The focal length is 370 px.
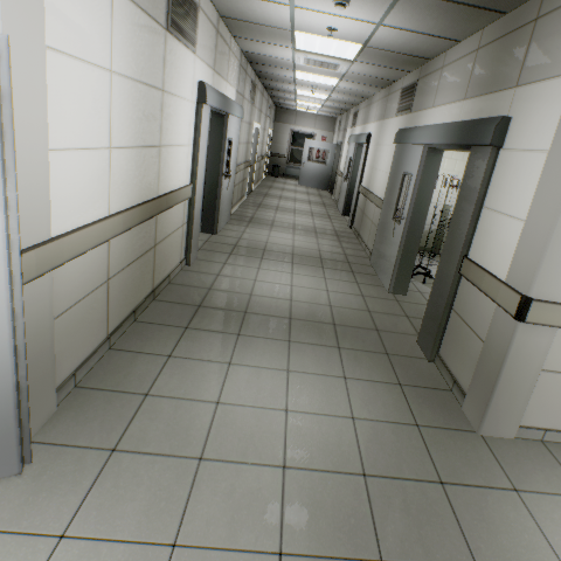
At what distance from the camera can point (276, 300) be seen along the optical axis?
15.1 feet

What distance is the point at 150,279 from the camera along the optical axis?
13.2ft

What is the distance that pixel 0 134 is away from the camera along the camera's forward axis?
1.52 meters

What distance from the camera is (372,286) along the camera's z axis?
18.2 feet

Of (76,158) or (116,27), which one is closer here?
(76,158)

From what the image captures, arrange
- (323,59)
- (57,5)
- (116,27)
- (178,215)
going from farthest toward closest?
(323,59) > (178,215) > (116,27) > (57,5)

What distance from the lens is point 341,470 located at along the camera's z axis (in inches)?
93.5

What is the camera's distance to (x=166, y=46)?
335cm

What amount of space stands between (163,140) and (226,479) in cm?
300

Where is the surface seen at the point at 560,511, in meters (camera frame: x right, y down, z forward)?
(1.73, 1.42, 2.25)

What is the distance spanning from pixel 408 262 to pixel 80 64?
4.37 metres

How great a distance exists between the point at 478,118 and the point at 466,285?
5.14ft

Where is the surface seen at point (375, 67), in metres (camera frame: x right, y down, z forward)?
(1.62, -3.61, 5.98)

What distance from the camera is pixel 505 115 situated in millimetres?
2939

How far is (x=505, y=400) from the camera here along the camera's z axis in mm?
2689

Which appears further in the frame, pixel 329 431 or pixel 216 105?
pixel 216 105

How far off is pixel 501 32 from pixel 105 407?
449cm

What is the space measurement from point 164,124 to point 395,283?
143 inches

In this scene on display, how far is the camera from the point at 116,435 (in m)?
2.45

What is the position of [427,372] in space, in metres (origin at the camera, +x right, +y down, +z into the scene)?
(1.42, 0.87, 3.54)

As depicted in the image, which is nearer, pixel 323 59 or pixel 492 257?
pixel 492 257

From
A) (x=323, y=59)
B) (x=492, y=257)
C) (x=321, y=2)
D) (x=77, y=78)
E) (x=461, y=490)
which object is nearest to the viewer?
(x=77, y=78)

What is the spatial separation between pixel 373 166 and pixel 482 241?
524 cm
